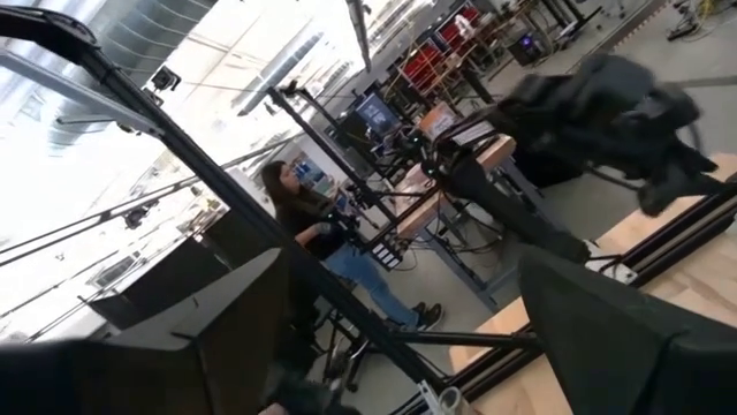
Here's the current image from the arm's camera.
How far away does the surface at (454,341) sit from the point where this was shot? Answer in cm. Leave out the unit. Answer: 74
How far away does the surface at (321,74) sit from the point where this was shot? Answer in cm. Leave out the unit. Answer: 460
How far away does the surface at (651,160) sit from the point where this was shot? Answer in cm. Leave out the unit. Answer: 44
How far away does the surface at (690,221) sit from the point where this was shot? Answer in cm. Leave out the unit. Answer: 70
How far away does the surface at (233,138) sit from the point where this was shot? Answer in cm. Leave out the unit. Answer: 449
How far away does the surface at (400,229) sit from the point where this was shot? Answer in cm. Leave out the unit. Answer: 200
